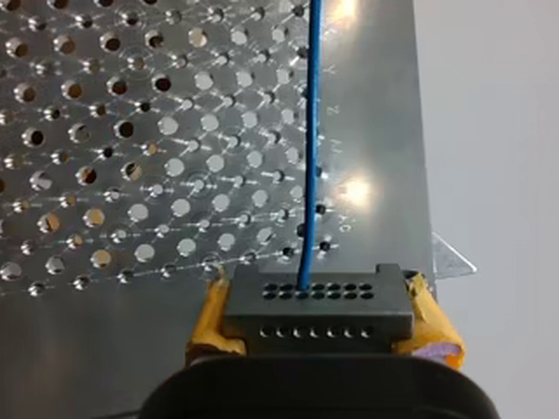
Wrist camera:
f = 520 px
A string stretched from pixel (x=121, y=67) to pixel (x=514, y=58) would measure 0.215 m.
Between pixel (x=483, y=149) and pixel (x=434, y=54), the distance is 0.063 m.
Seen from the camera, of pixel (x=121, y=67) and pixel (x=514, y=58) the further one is pixel (x=514, y=58).
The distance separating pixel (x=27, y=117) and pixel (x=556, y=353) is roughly 0.346 m.
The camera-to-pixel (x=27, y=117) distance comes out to 0.249 m.
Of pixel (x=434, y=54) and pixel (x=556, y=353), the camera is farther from pixel (x=556, y=353).
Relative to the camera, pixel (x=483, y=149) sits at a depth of 0.307 m.
